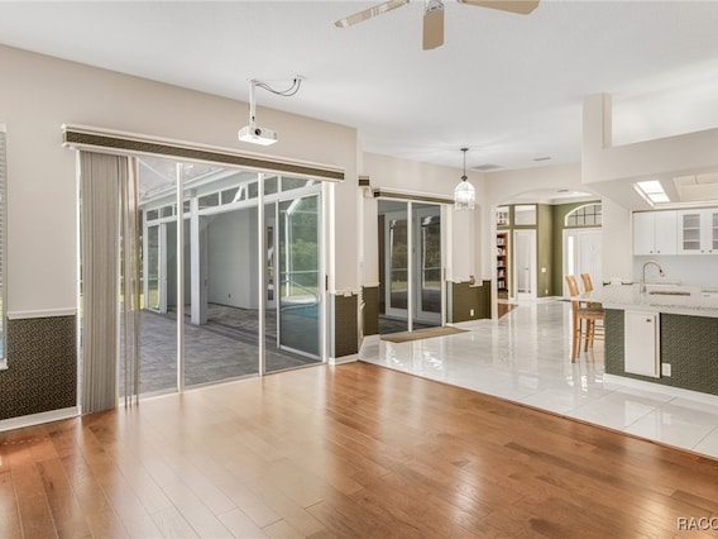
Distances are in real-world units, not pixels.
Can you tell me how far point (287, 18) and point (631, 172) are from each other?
3.66m

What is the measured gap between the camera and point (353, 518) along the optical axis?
2.37 m

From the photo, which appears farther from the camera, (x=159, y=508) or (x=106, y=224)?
(x=106, y=224)

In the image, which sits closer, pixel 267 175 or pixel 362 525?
pixel 362 525

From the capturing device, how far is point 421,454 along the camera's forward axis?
3.10 metres

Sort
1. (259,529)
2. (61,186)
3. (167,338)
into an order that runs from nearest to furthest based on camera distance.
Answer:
(259,529)
(61,186)
(167,338)

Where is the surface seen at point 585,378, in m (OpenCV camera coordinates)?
(2.54, 1.22, 4.93)

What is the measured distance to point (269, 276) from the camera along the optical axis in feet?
18.2

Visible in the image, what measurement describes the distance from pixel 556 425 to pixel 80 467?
11.6ft

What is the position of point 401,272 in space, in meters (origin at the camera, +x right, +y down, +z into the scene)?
(0.85, 0.06, 8.89)

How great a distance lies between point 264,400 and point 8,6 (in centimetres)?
365

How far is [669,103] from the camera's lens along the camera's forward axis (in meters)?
4.99

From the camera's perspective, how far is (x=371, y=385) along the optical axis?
485 centimetres

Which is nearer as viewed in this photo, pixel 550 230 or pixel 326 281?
pixel 326 281

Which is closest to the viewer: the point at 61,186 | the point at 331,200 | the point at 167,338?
the point at 61,186

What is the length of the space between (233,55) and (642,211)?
7303 millimetres

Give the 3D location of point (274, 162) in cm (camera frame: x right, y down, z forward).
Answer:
(-97, -124, 515)

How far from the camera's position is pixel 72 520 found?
2381mm

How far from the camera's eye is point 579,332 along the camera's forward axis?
19.2 ft

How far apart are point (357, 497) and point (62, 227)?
11.0 feet

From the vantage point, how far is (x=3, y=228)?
12.0 feet

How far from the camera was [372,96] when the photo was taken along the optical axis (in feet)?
15.9

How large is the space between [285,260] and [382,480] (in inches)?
141
